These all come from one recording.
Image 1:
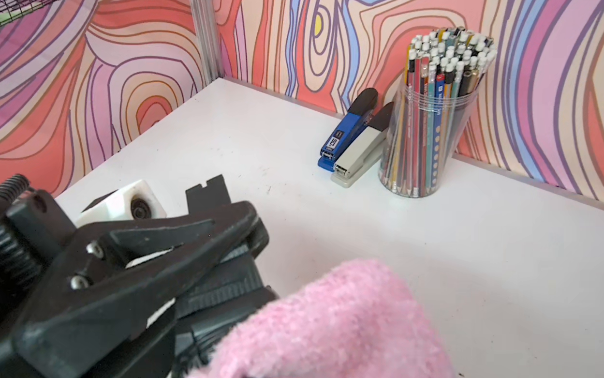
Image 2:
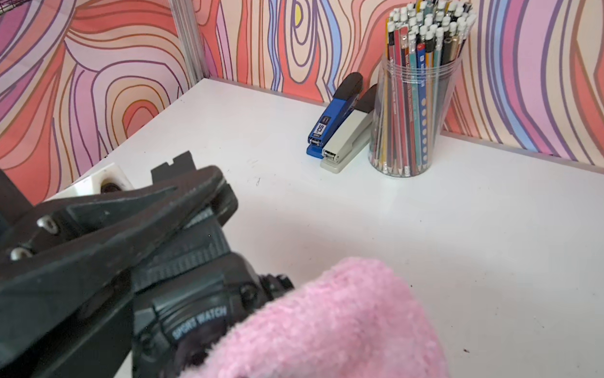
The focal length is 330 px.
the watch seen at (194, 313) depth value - 8 cm
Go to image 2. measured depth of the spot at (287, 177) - 51 cm
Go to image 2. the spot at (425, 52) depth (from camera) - 38 cm
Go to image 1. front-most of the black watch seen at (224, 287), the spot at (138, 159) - the black watch seen at (224, 287)
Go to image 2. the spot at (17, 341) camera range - 7 cm
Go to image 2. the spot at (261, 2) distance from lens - 61 cm
